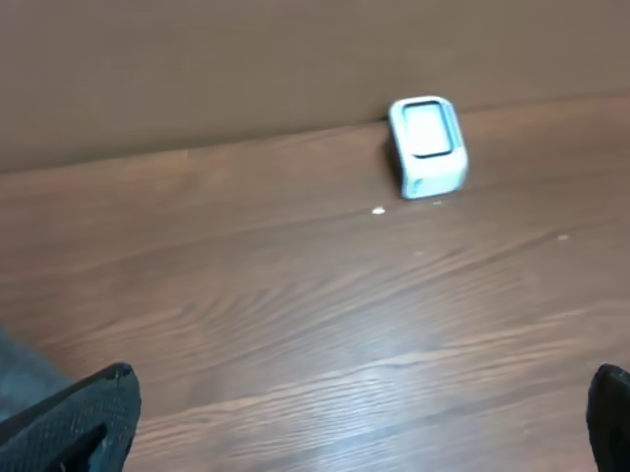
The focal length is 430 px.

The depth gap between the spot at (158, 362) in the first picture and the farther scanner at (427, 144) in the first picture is 7.9 cm.
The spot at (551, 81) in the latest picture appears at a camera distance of 69.5 cm.
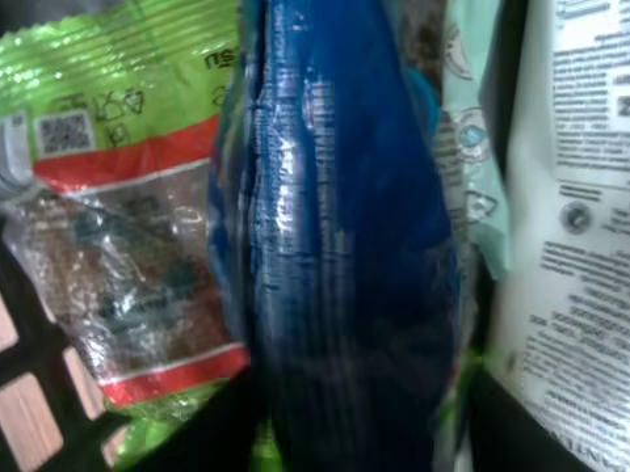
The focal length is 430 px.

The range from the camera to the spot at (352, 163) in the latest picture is 6.3 cm.
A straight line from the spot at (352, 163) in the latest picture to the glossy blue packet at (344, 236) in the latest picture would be 1.1 cm long.
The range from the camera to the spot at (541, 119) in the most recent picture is 10.0 cm.
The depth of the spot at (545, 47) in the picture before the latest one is 63.4 cm.
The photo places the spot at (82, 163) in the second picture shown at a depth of 9.5 cm.
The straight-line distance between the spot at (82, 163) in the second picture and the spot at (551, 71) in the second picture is 10.8 cm.
